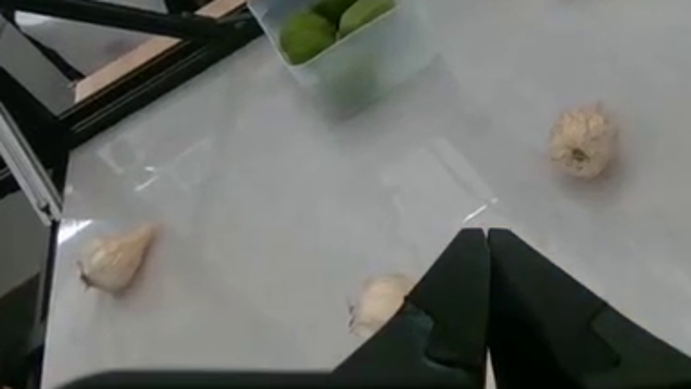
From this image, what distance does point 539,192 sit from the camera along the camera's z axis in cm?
35.0

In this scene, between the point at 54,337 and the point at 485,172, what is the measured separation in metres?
0.343

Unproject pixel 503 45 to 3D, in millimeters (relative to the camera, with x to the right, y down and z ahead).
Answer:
(129, -122, 459)

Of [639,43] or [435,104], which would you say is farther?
[435,104]

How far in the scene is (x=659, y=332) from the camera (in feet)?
0.866

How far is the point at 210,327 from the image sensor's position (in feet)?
1.345

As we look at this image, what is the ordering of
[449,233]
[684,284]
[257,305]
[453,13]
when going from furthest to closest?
[453,13], [257,305], [449,233], [684,284]

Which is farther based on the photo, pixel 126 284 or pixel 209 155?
pixel 209 155

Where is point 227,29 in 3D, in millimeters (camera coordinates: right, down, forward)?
(-128, -183, 660)

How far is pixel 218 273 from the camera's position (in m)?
0.443

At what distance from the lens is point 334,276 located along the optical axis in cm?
38.7

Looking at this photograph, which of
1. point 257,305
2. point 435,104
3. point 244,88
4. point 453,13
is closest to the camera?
point 257,305

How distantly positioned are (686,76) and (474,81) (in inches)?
6.12

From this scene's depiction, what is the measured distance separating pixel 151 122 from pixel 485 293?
0.615 m

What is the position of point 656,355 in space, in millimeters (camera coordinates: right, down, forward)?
(33, 17, 59)

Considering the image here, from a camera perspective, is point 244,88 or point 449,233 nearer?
point 449,233

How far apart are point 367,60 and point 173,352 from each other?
25.1 cm

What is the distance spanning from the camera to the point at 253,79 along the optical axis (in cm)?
60.8

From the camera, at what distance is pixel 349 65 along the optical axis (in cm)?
45.9

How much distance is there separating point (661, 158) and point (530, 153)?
0.271 feet

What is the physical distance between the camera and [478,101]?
1.409 feet

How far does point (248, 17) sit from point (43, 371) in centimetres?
39.5

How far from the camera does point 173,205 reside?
52.5cm
